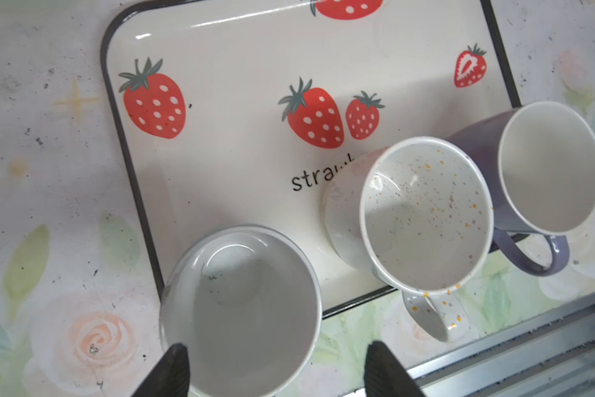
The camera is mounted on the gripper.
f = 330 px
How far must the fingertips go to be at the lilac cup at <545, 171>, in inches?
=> 10.9 inches
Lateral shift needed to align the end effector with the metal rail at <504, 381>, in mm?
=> 216 millimetres right
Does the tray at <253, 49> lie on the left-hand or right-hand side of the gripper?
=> Left
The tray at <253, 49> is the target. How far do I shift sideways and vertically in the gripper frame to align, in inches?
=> 0.7 inches left, then 2.1 inches up
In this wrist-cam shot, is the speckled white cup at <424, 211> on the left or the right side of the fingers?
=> Right
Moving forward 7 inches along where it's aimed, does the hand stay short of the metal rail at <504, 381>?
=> No
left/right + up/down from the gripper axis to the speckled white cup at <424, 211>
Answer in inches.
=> 4.8 inches right, then 2.1 inches down
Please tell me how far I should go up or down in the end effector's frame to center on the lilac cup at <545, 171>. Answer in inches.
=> 0.9 inches down
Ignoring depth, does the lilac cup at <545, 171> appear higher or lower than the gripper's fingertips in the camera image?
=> Higher
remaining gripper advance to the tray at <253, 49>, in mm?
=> 240 millimetres
